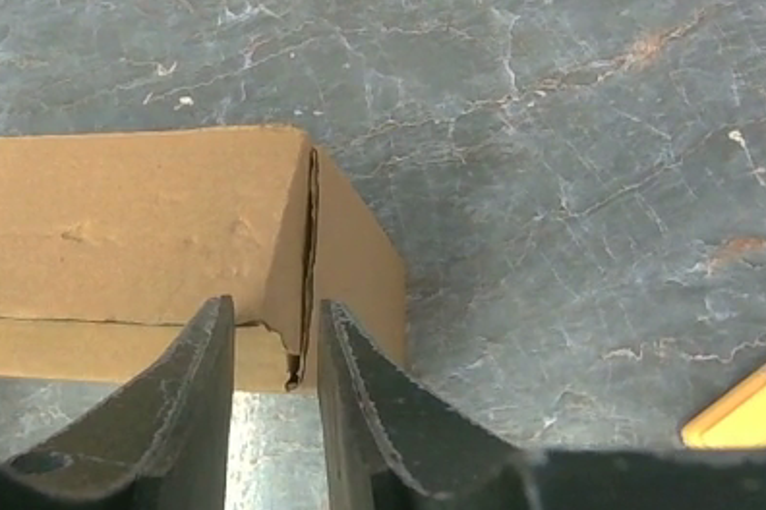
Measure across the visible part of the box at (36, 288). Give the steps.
Real size ≈ 6.4 cm
Edge pixels: (36, 138), (36, 375)
Size in the image = 375 − 138 = 237 px
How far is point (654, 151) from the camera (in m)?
0.338
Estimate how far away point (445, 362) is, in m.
0.342
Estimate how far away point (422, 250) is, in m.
0.357
